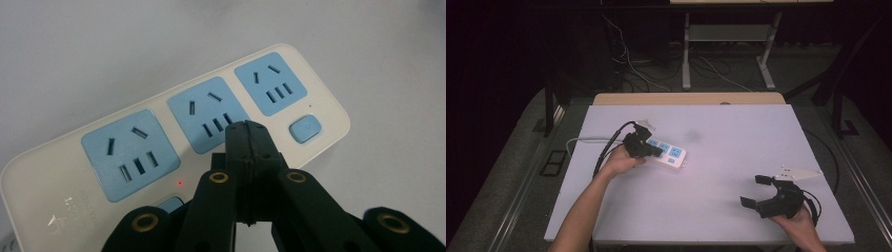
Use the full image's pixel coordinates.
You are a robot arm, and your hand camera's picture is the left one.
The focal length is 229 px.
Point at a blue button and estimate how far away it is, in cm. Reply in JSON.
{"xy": [305, 128], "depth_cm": 12.6}
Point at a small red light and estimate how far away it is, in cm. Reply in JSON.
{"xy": [180, 183], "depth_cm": 10.4}
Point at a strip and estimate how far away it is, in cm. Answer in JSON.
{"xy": [158, 153], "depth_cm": 10.7}
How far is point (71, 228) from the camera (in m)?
0.090
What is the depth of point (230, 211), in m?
0.057
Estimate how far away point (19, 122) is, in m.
0.130
